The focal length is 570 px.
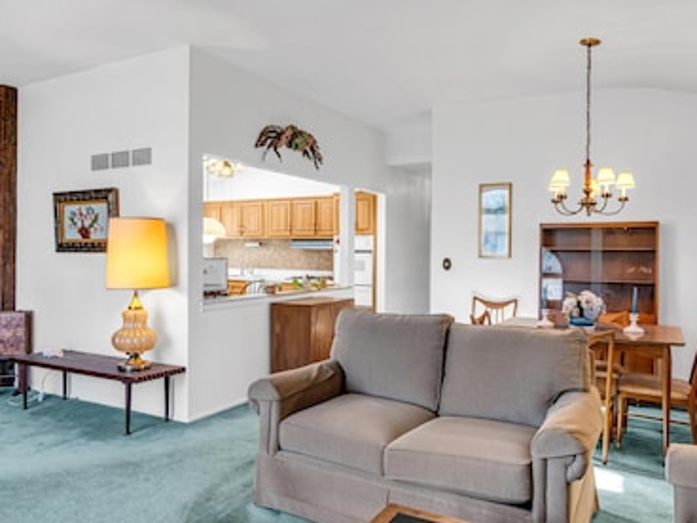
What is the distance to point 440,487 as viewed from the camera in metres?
2.36

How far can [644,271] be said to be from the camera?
5.18 metres

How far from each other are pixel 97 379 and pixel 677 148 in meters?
5.41

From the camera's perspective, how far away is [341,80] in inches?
197

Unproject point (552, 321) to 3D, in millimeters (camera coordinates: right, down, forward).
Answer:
(1539, 448, 4347)

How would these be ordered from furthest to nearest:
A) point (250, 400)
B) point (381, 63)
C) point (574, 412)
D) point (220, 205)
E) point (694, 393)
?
point (220, 205) → point (381, 63) → point (694, 393) → point (250, 400) → point (574, 412)

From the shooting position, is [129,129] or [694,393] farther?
[129,129]

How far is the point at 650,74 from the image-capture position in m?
4.65

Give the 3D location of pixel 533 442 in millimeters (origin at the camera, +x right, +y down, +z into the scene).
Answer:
(705, 689, 2202)

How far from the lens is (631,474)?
336cm

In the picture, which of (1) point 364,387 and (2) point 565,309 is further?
(2) point 565,309

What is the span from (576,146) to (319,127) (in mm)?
2508

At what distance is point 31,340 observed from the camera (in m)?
5.27

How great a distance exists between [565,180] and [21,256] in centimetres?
478

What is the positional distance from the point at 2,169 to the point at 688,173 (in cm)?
619

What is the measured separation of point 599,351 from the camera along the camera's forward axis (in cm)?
407

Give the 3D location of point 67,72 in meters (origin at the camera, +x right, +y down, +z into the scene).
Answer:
(-2.42, -1.62, 4.91)

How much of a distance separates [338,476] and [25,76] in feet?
14.7

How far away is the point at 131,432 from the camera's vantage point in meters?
4.06

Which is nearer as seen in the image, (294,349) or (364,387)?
(364,387)

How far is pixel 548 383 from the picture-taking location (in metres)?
2.73

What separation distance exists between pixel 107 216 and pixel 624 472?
4.18m

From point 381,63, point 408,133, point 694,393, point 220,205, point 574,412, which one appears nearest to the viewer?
point 574,412
